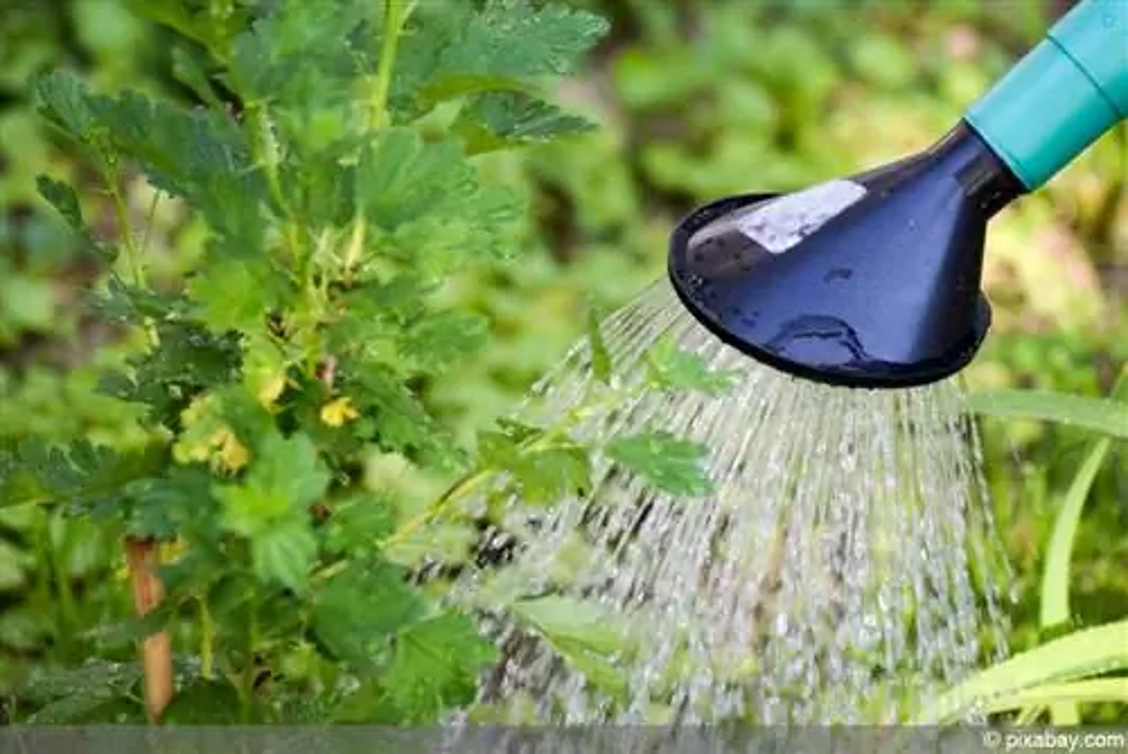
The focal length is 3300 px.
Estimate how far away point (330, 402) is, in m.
1.01
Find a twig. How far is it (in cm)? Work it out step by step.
Location: (154, 642)
Edge pixels: (141, 540), (159, 719)
Apparent size = √((159 − 141)² + (719 − 540)²) = 180 px
True size ≈ 5.8 cm
Distance from the camera = focal length × true size / apparent size = 3300 × 5.8 / 180 = 106.3 cm
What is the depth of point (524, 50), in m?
1.04
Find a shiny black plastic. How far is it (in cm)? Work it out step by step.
Location: (856, 274)
Edge pixels: (693, 314), (1018, 193)
Apparent size = √((1018 − 693)² + (314 − 193)²) = 347 px
True size ≈ 11.7 cm
Distance from the camera = focal length × true size / apparent size = 3300 × 11.7 / 347 = 111.3 cm
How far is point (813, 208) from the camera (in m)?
1.13
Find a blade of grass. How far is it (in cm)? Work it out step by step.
Location: (1063, 558)
Edge pixels: (1052, 721), (1097, 441)
Apparent size = √((1097 − 1052)² + (721 − 441)²) = 284 px
True size ≈ 11.1 cm
Distance from the camera = focal length × true size / apparent size = 3300 × 11.1 / 284 = 129.0 cm
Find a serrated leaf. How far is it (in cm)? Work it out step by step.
Location: (192, 161)
Edge pixels: (95, 98), (260, 222)
Apparent size = √((260 − 95)² + (222 − 98)²) = 206 px
True size ≈ 6.4 cm
Distance from the camera = focal length × true size / apparent size = 3300 × 6.4 / 206 = 102.5 cm
